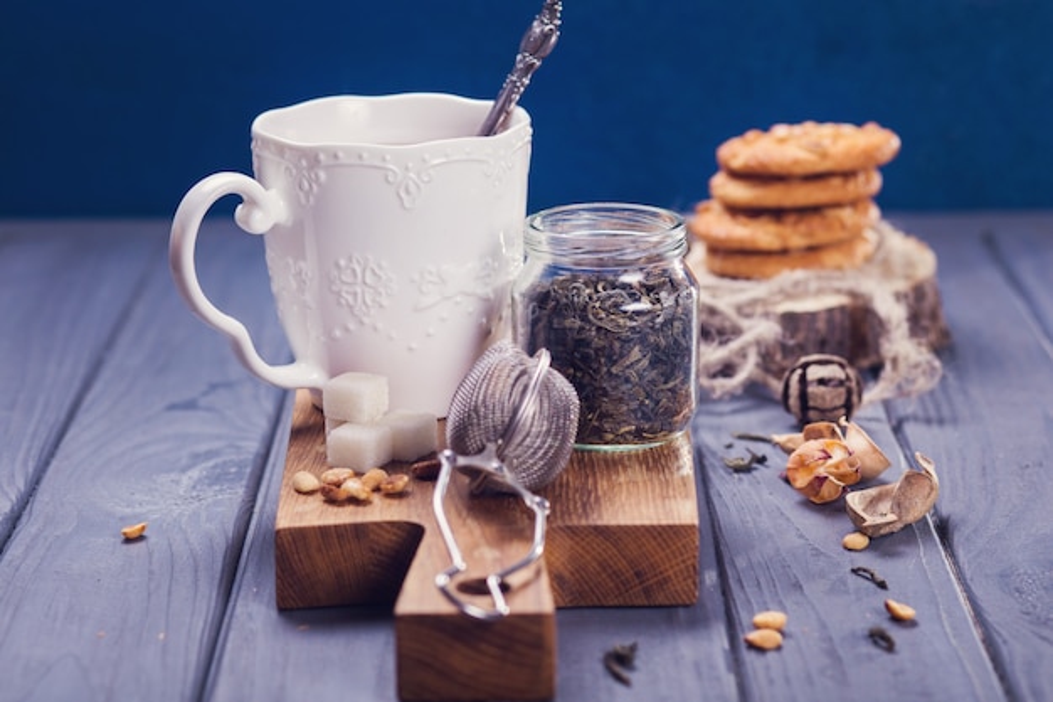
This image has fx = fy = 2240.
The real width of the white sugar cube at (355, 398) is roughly 0.017 m.
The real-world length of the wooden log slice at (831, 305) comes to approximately 0.099 m.
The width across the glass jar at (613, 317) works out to 0.063 m.
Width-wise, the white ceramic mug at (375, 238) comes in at 0.122 m.
